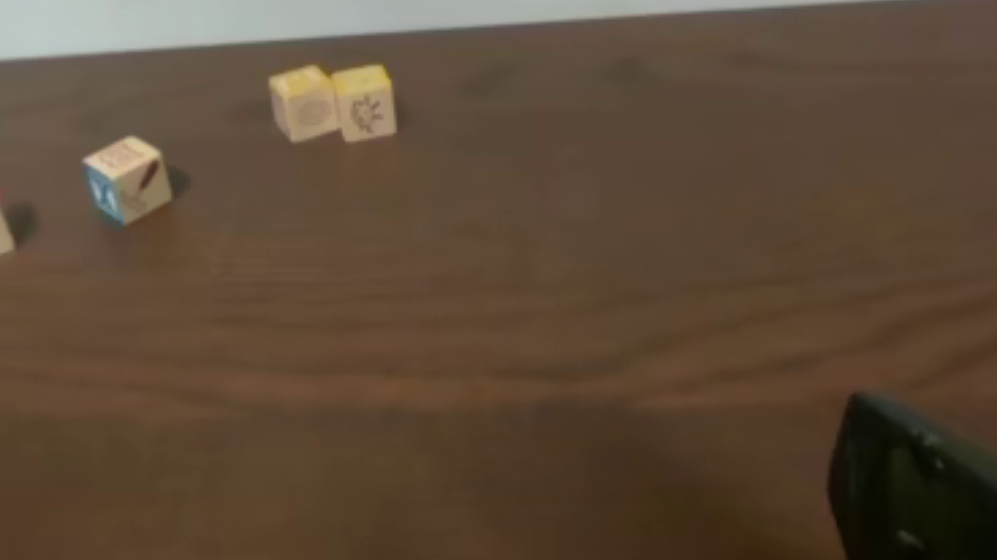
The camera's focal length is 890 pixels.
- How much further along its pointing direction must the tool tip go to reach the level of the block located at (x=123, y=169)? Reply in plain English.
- The remaining forward travel before the fingers are even with the block located at (x=123, y=169) is 317 millimeters.
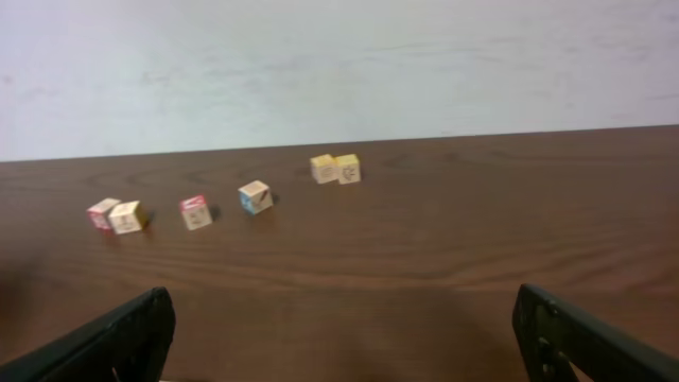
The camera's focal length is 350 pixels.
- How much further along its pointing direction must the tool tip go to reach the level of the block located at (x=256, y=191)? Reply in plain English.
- The remaining forward travel before the fingers are even with the block located at (x=256, y=191) is 325 millimeters.
